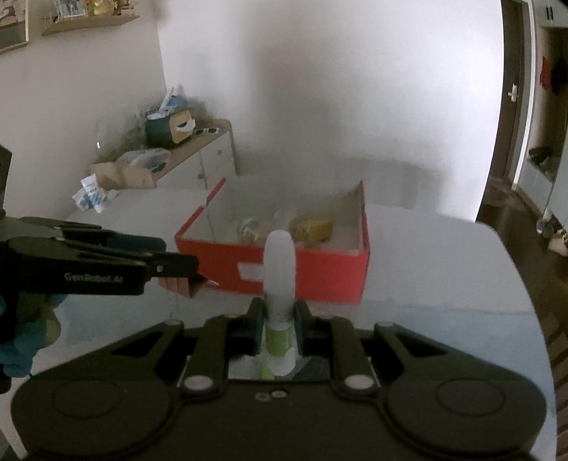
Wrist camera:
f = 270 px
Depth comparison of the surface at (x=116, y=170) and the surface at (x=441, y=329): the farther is the surface at (x=116, y=170).
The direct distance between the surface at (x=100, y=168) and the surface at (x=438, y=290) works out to 104.5 centimeters.
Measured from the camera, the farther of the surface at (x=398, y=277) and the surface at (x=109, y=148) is the surface at (x=109, y=148).
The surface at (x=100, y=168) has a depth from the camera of 79.9 centimeters.
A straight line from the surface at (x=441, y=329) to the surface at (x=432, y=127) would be 97.7 centimeters long.
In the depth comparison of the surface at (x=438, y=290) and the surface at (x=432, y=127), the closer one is the surface at (x=438, y=290).
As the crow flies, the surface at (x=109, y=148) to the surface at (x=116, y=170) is 14.4 centimeters.
